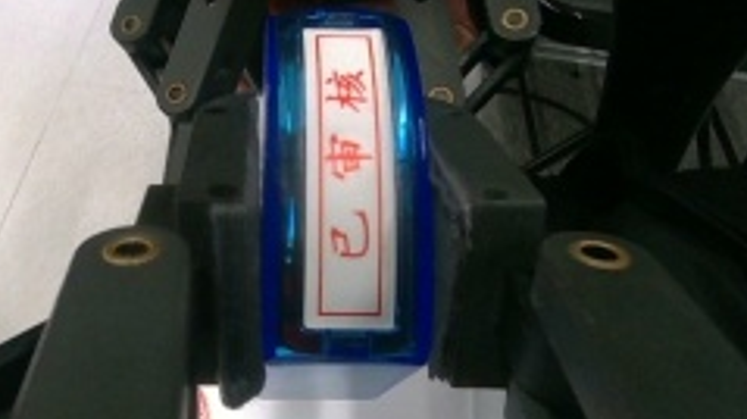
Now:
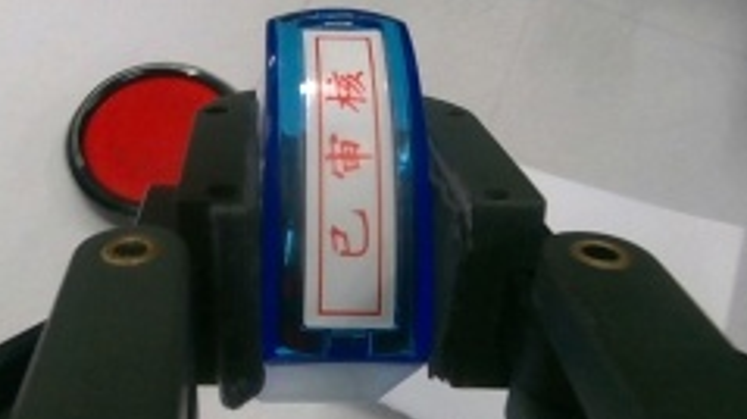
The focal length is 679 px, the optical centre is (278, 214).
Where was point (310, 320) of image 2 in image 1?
moved
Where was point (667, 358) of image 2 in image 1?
on the gripper
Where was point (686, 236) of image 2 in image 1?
hidden
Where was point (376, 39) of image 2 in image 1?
moved
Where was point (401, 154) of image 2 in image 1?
moved
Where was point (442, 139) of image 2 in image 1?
on the gripper
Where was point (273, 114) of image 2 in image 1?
on the gripper
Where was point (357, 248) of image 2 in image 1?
moved
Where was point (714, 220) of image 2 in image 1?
hidden
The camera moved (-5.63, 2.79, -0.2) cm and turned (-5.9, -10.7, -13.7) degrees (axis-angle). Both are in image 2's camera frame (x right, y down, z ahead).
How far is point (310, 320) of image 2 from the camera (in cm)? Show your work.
Same point in image 1: it moved, so can't triangulate
Estimated depth ≈ 9.6 cm
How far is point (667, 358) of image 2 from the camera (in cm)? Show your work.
Same point in image 1: it moves with the camera, so can't triangulate
Estimated depth ≈ 6.4 cm
